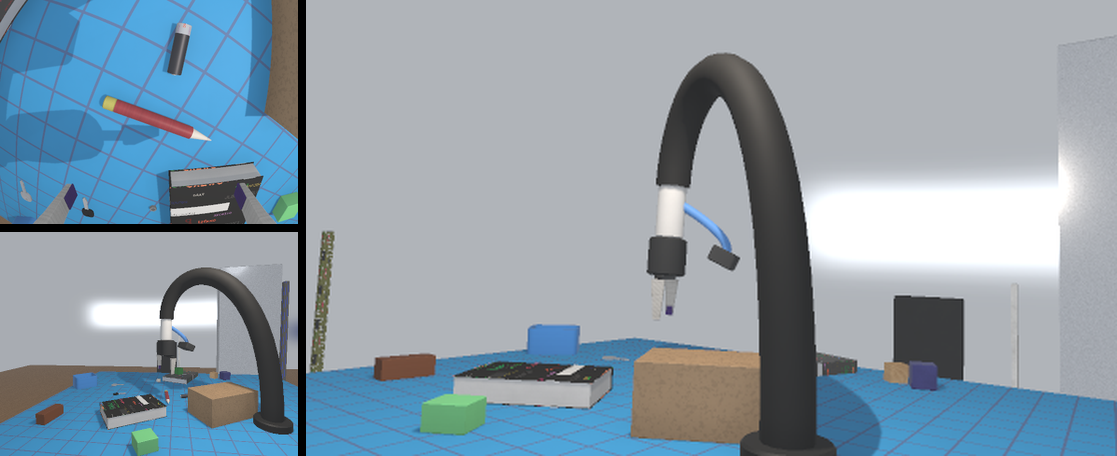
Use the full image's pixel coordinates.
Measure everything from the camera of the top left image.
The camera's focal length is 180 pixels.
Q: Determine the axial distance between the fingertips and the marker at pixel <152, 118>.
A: 91 mm
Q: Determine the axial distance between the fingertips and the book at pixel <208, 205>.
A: 77 mm
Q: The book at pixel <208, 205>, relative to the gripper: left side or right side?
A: right
